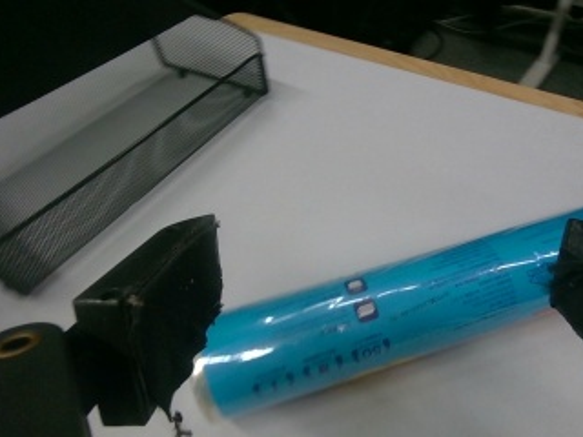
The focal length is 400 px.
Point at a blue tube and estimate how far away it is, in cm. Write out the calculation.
Location: (294, 343)
Edges: (421, 256), (448, 345)
Size in the image = sqrt((448 - 421)^2 + (345 - 256)^2) = 93 px
True size ≈ 5.3 cm
Depth = focal length * true size / size in the image = 400 * 5.3 / 93 = 22.8 cm
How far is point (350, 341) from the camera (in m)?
0.211
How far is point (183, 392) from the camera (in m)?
0.248
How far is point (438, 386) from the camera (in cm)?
24.4
